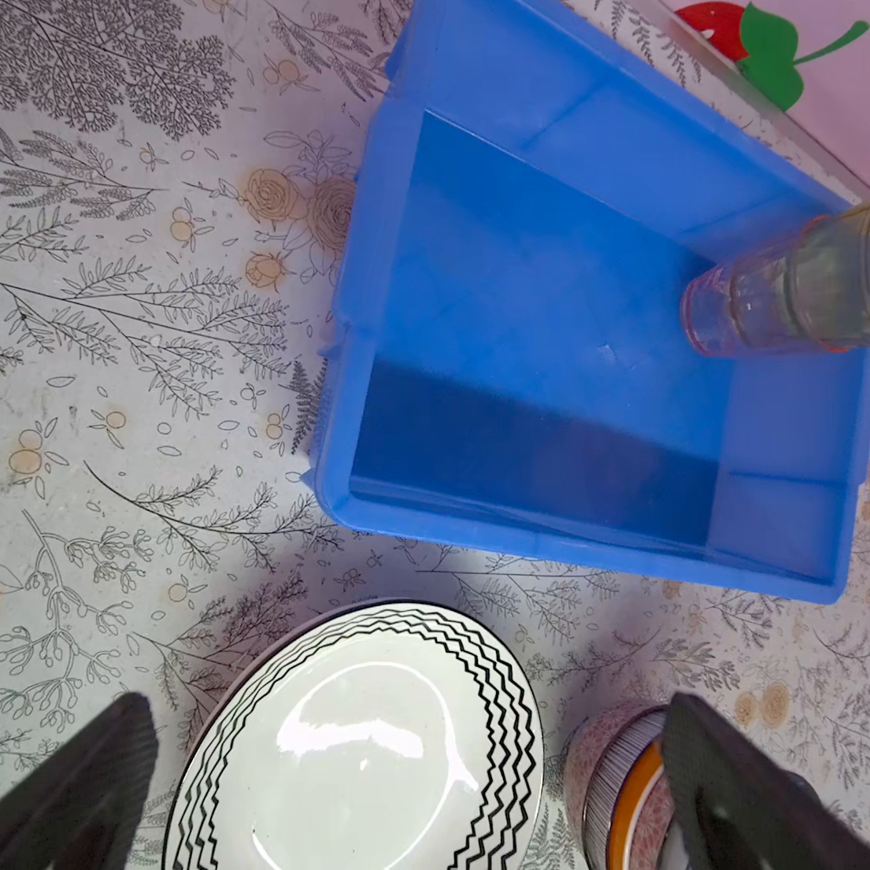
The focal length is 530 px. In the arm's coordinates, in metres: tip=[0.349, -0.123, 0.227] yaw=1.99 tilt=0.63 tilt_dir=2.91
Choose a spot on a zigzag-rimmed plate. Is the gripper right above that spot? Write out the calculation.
Zigzag-rimmed plate: at (357, 761)
Going straight down, the gripper lands at: (247, 526)
Error right in the picture ≈ 0.059 m
Error up in the picture ≈ -0.129 m
Picture right, in the arm's axes = (cos(yaw), sin(yaw)) = (cos(1.99), sin(1.99)) = (-0.407, 0.913)
Picture up, in the arm's axes = (-sin(yaw), cos(yaw)) = (-0.913, -0.407)
Move = error right × picture right + error up × picture up = 0.059 × (-0.407, 0.913) + (-0.129) × (-0.913, -0.407) = (0.094, 0.106) m
Goal = tip + move = (0.349, -0.123) + (0.094, 0.106) = (0.443, -0.017) m
Length of the move = √(0.094² + 0.106²) = 0.142 m
Lined up (within 0.02 m)? 0.142 ≥ 0.02, so no
